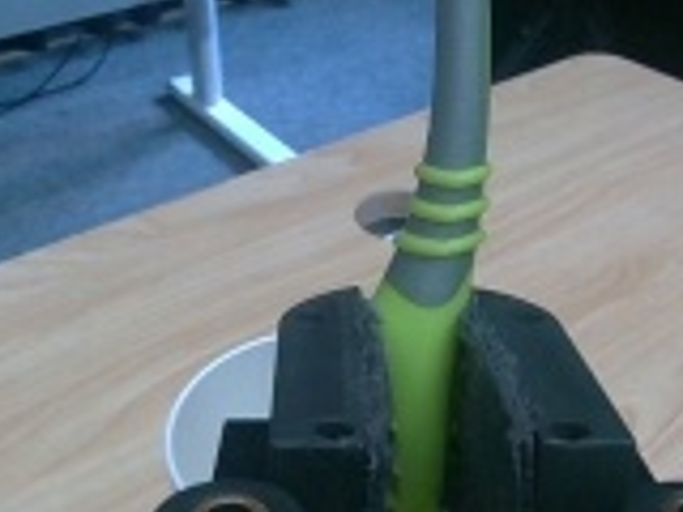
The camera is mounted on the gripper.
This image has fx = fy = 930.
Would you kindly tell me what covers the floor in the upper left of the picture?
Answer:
Blue carpet
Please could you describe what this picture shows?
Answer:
A black gripper holds a slender green and grey object with three raised green rings above a light wooden table, with a blue-carpeted floor in the background.
In terms of distance to the camera, which is greater: the spot at pixel (232, 138) or the spot at pixel (382, 70)?
Answer:
spot at pixel (382, 70)
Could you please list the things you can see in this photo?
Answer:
I can see a black gripper, a green and grey object, a wooden table, a round white-rimmed item, a blue carpet, a metal table leg and some cables.
